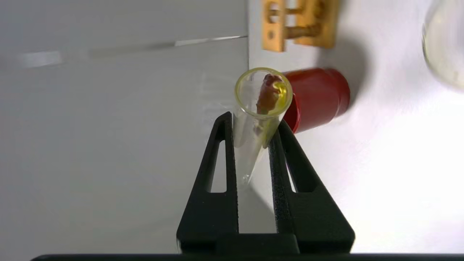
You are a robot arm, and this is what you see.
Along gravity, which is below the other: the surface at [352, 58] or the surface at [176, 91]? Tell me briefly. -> It's the surface at [352, 58].
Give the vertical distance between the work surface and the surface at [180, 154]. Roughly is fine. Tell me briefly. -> Its height is 173 mm.
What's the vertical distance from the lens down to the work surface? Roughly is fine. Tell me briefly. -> The camera is at 256 mm.
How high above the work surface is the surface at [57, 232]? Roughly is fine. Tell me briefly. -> Its height is 444 mm.
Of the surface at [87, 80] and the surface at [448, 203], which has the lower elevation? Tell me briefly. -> The surface at [448, 203] is lower.
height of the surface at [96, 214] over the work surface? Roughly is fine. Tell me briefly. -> Its height is 368 mm.
